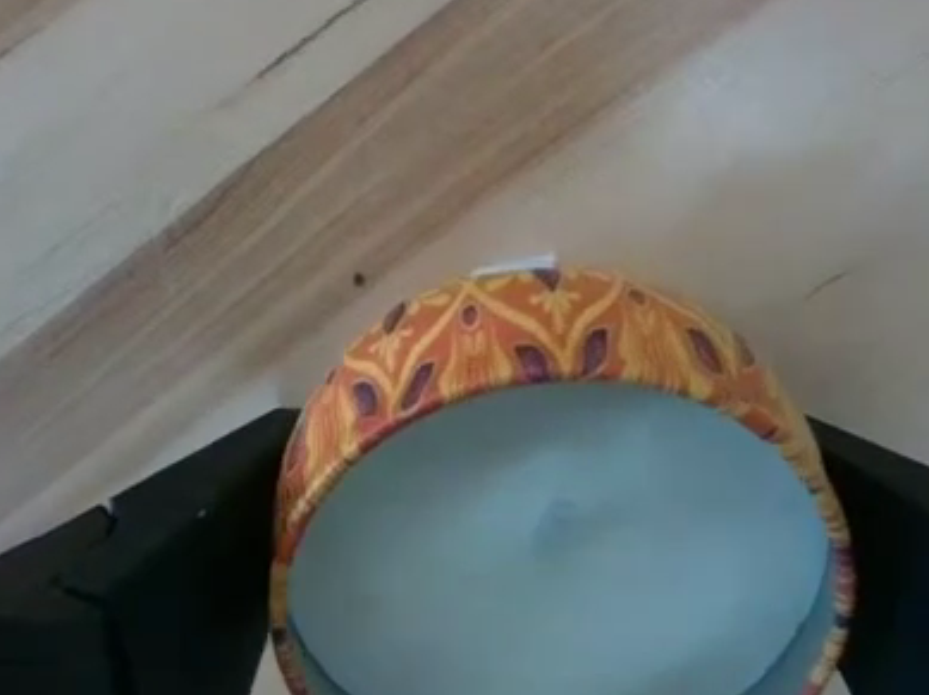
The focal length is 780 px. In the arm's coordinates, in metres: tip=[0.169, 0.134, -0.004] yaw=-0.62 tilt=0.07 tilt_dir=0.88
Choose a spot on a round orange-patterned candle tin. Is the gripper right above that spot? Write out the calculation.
Round orange-patterned candle tin: at (562, 562)
Where the gripper would land: (536, 441)
Error right in the image ≈ 0.001 m
Error up in the image ≈ -0.003 m
Image right, in the arm's axes = (cos(yaw), sin(yaw)) = (cos(-0.62), sin(-0.62)) = (0.814, -0.581)
Image up, in the arm's axes = (-sin(yaw), cos(yaw)) = (0.581, 0.814)
Move = error right · image right + error up · image up = 0.001 · (0.814, -0.581) + (-0.003) · (0.581, 0.814) = (-0.001, -0.003) m
New position = tip + move = (0.169, 0.134) + (-0.001, -0.003) = (0.168, 0.131) m
Length of the move = √((-0.001)² + (-0.003)²) = 0.003 m
Lined up (within 0.02 m)? 0.003 < 0.02, so yes
